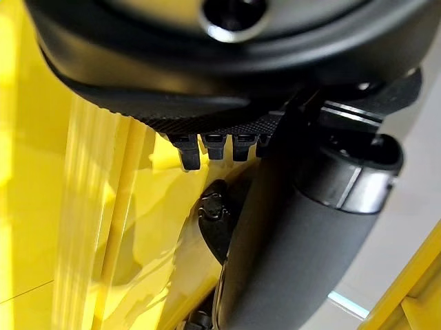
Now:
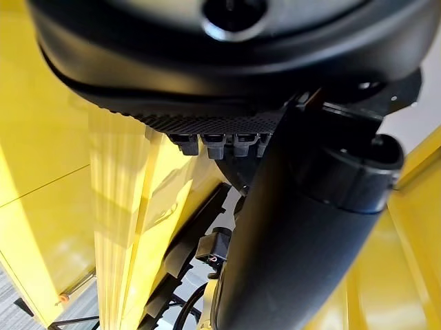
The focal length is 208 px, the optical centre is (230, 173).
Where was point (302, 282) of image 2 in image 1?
on the gripper
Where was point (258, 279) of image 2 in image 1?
on the gripper
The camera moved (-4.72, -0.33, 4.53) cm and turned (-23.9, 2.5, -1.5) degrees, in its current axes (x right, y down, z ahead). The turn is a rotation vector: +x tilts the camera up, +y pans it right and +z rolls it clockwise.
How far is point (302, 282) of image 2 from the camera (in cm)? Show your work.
Match in image 1: it moves with the camera, so can't triangulate
Estimated depth ≈ 7.3 cm
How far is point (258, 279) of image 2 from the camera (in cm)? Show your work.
Match in image 1: it moves with the camera, so can't triangulate
Estimated depth ≈ 8.1 cm
